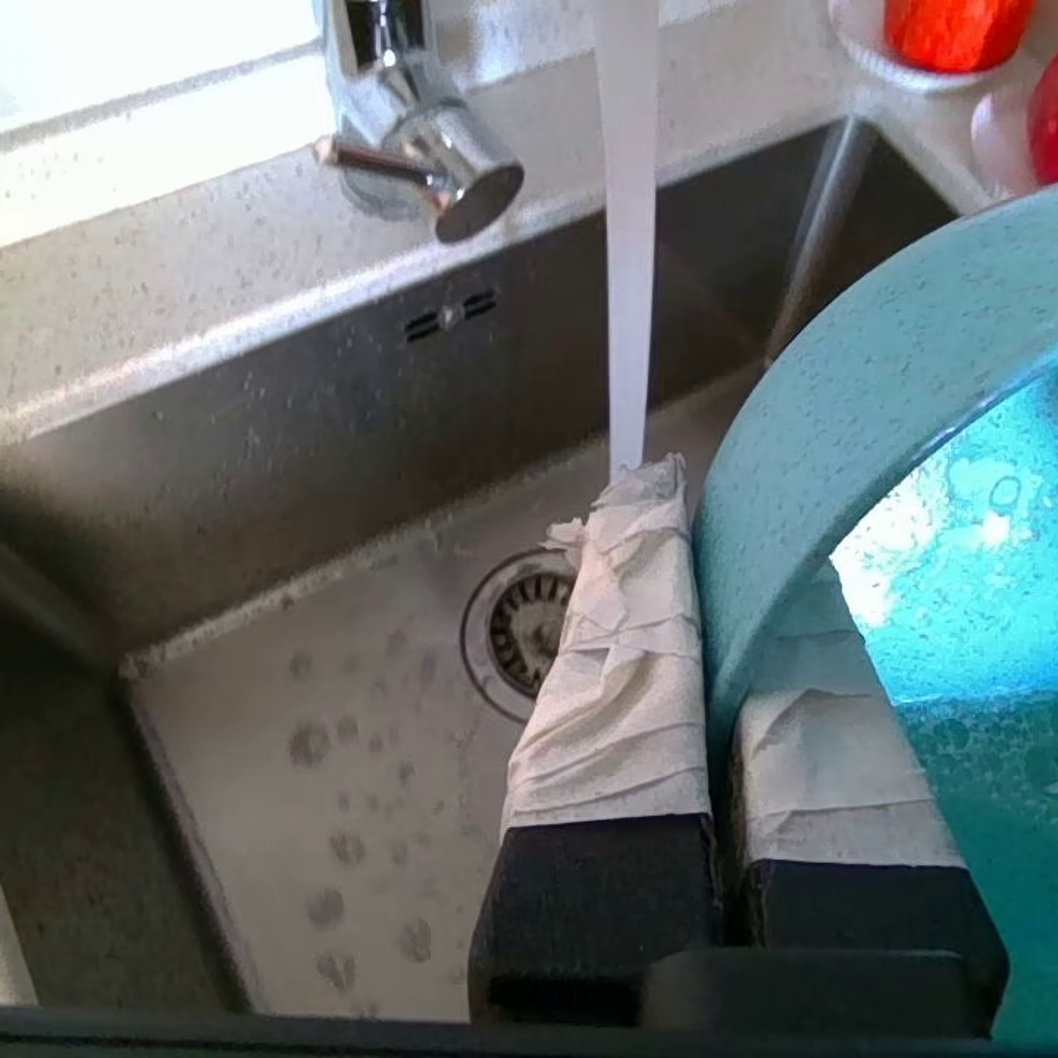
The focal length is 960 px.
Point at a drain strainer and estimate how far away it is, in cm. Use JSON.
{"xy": [519, 600], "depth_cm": 60.0}
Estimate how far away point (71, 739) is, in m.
0.441
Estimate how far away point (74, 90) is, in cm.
39.9
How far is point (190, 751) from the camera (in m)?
0.541
